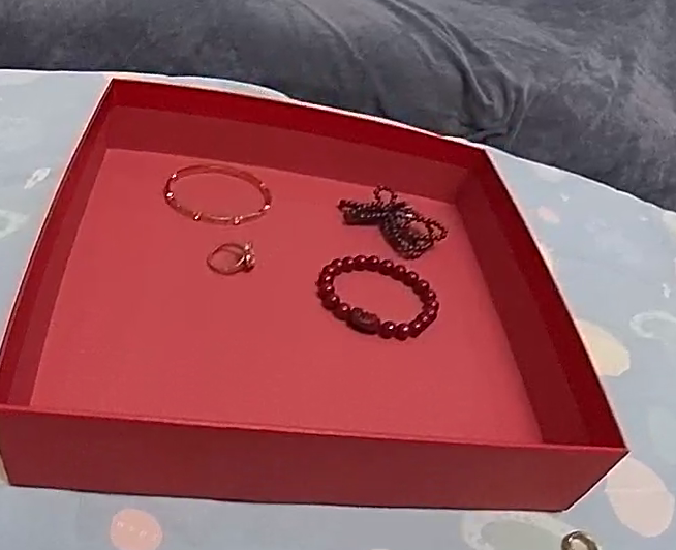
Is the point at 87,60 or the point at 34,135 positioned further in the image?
the point at 87,60

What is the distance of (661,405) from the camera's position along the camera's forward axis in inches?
13.65

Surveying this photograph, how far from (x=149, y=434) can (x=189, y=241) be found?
6.24 inches

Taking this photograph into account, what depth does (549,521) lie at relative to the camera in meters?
0.26

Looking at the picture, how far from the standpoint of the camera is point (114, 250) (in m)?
0.31

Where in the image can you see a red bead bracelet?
(375, 297)

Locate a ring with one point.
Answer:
(229, 261)

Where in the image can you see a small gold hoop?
[579, 549]

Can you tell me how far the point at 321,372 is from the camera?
0.29 meters

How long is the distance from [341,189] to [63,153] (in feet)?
0.58

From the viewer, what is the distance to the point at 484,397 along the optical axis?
30.6 centimetres

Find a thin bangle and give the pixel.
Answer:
(215, 193)

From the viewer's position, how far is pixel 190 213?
34.7 cm

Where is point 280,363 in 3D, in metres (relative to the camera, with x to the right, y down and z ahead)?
(-0.026, 0.039, 0.285)

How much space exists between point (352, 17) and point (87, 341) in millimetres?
763

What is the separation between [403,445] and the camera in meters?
0.21

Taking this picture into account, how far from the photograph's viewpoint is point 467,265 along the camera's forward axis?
387 mm

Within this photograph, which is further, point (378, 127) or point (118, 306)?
point (378, 127)

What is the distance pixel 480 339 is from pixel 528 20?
1.02 metres

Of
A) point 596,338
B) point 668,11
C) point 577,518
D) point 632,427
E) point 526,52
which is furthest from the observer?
point 668,11

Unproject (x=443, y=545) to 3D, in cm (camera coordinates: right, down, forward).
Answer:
(4.2, 10.7, 23.5)

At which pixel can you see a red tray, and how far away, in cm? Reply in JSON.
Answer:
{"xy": [294, 454], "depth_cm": 20.6}
